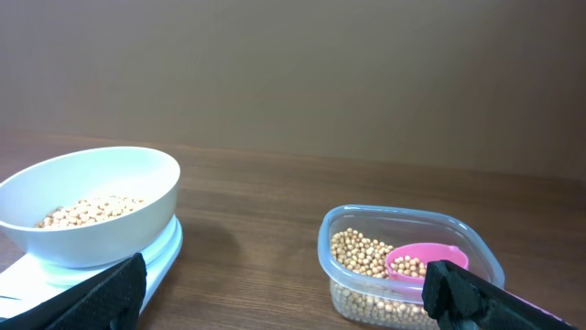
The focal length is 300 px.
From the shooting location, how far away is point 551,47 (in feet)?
1.652

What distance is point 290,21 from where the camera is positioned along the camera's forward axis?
528 mm

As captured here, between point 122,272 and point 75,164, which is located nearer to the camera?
point 122,272

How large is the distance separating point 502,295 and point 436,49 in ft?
1.812

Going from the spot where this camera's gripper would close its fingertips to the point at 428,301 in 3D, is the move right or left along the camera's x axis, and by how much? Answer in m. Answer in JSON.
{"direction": "right", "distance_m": 0.046}

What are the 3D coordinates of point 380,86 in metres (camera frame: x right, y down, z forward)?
(0.171, -0.147, 0.561)

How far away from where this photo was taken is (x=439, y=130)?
1.923ft

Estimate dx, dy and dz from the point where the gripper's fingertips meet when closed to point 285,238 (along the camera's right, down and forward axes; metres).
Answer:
(-0.006, 0.063, 0.298)

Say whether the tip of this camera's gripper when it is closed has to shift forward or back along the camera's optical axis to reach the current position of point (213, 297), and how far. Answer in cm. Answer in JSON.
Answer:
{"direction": "forward", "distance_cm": 21.0}

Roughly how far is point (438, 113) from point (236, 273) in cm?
47.5

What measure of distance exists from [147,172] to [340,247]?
25.4cm

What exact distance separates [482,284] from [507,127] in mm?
629

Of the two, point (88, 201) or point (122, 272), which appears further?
point (88, 201)

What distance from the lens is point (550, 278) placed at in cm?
35.1

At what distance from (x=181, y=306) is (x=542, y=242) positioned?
1.560 feet

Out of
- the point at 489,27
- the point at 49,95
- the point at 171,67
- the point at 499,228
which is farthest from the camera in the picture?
the point at 49,95

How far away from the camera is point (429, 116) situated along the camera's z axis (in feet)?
1.891

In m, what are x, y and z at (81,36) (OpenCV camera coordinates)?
(-0.411, -0.252, 0.578)

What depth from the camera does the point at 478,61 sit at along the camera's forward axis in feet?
1.721

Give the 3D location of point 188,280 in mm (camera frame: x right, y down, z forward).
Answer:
(-111, 126, 322)

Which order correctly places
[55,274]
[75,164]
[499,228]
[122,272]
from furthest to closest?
[499,228]
[75,164]
[55,274]
[122,272]

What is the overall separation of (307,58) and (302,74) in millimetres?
31

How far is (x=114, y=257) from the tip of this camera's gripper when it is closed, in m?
0.246

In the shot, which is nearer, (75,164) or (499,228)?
(75,164)

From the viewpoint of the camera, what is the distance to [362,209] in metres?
0.333

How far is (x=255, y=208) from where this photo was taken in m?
0.451

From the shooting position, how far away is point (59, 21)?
569 mm
